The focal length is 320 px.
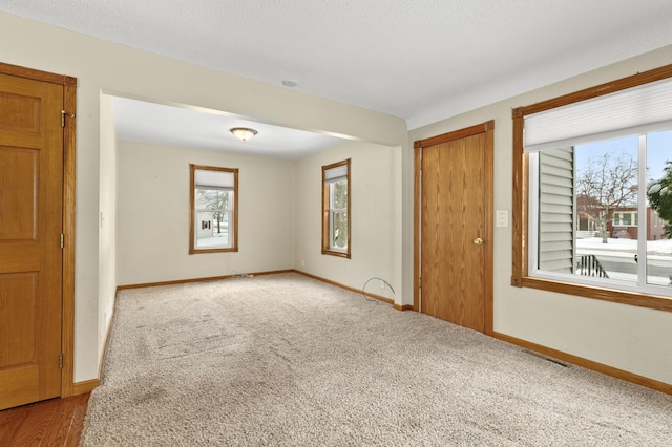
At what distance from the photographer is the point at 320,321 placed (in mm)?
3871

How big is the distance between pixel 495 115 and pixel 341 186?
10.3 feet

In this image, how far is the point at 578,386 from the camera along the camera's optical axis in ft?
7.82

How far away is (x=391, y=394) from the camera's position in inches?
89.0

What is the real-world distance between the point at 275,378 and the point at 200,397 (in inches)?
21.3

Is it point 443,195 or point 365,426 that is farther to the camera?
point 443,195

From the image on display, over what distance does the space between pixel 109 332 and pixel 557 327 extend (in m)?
4.44

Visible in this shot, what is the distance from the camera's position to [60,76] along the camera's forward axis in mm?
2244

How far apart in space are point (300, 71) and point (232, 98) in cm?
67

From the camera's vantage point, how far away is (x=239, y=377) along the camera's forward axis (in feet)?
8.23

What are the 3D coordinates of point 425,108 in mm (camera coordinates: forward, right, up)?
(3947, 1098, 1406)

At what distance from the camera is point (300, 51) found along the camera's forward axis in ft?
8.62

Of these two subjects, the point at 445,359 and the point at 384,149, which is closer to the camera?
the point at 445,359

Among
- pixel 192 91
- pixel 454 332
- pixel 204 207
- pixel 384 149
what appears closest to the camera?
pixel 192 91

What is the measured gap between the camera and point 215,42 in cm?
248

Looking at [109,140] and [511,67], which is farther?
[109,140]

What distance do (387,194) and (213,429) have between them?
3684 mm

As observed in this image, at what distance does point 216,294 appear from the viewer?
5.23m

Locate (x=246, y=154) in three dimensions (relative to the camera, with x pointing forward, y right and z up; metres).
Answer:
(6.63, -1.84, 1.41)

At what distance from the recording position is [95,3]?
204 cm

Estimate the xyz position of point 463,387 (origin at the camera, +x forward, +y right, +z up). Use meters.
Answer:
(2.36, 0.93, -1.20)

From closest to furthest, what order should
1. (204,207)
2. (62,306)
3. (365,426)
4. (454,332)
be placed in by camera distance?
(365,426), (62,306), (454,332), (204,207)

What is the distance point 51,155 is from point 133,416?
181 cm
